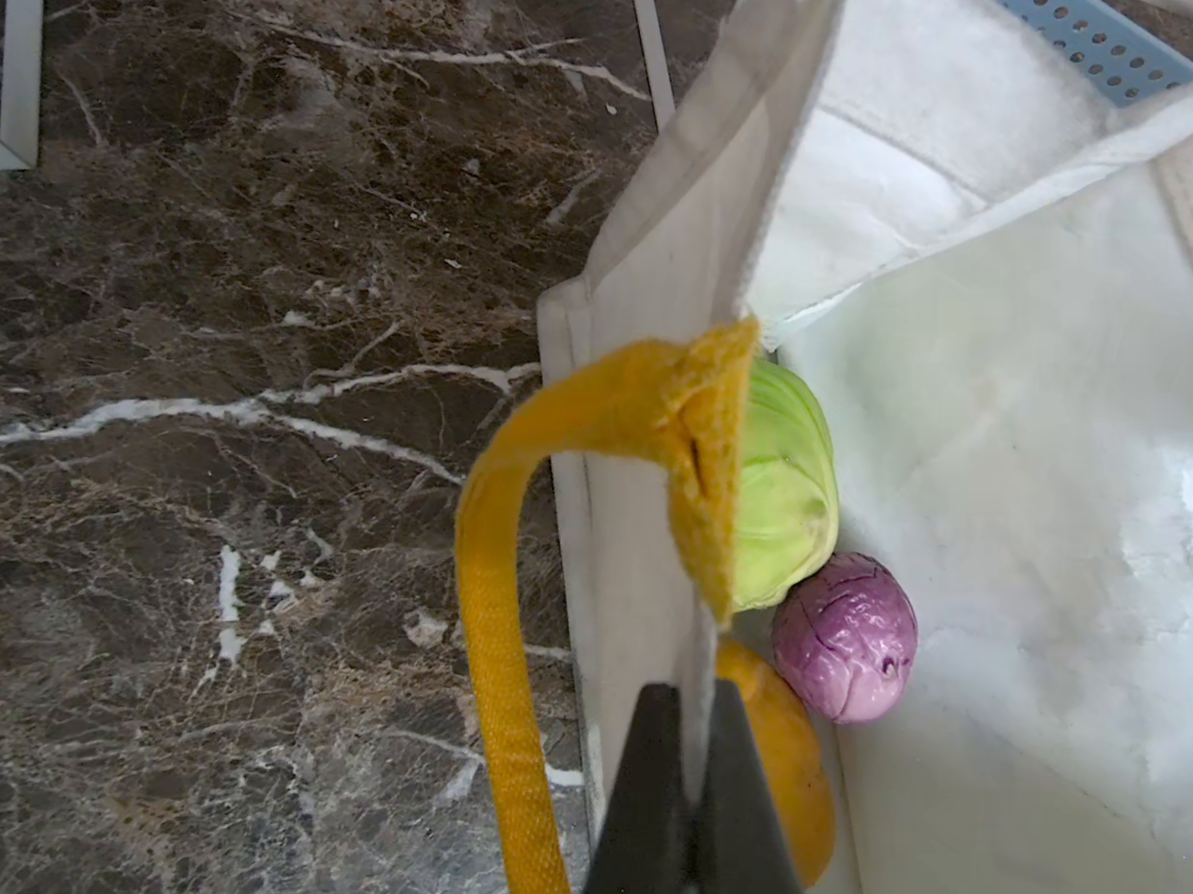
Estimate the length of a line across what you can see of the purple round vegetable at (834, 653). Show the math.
Actual size ≈ 5.7 cm
Edges: (793, 688), (905, 594)
Size in the image = sqrt((905 - 793)^2 + (688 - 594)^2) = 146 px
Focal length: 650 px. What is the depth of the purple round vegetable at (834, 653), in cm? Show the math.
Distance from the camera = focal length * actual size / size in the image = 650 * 5.7 / 146 = 25.4 cm
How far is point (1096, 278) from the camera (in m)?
0.191
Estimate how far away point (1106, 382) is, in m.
0.204
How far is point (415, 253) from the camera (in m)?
0.304
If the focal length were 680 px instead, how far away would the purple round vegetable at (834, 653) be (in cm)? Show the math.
Distance from the camera = focal length * actual size / size in the image = 680 * 5.7 / 146 = 26.5 cm
